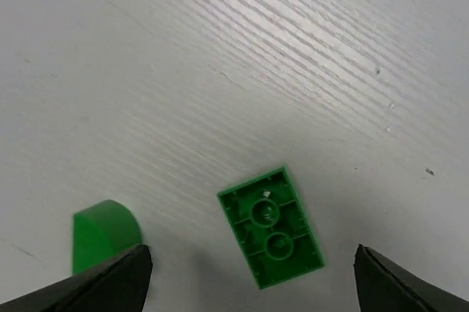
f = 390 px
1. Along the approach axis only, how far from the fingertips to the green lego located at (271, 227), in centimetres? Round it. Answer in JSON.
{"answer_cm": 2}
